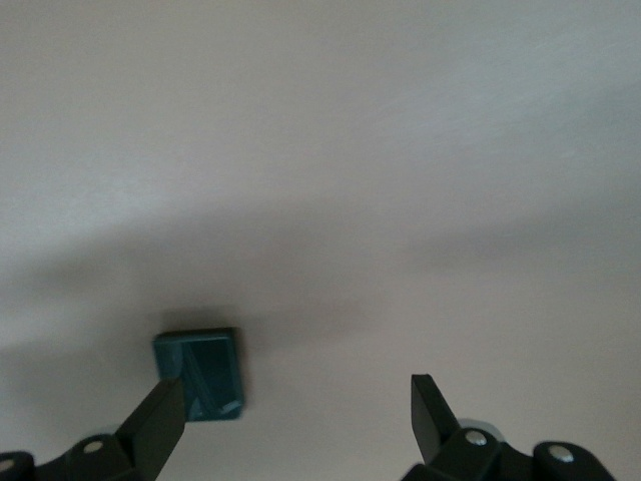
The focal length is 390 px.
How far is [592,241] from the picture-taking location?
305 mm

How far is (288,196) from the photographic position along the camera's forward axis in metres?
0.32

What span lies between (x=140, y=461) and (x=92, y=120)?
0.30 meters

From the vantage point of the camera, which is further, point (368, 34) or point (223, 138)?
point (223, 138)

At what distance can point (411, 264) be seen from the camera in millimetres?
322

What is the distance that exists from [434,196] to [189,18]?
238 mm

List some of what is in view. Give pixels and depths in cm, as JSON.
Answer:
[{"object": "small dark rounded-corner rectangular phone", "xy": [205, 372], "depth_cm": 33.7}, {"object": "plain pale tabletop", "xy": [380, 170], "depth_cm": 31.0}]

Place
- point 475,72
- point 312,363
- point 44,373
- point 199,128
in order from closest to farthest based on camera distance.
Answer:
point 475,72, point 199,128, point 312,363, point 44,373

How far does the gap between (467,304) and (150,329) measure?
0.28 meters

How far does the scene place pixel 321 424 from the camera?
0.36 m

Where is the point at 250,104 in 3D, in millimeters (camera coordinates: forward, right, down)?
(309, -58, -110)

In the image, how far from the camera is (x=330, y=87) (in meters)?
0.30

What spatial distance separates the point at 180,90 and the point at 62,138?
11.4 centimetres

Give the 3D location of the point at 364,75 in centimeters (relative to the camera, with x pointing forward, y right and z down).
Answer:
(29.7, 3.2, -12.8)

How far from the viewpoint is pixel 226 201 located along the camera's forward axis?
326 mm

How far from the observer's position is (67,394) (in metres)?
0.38

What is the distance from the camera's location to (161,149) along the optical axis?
32.2 cm

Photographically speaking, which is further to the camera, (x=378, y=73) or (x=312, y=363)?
(x=312, y=363)
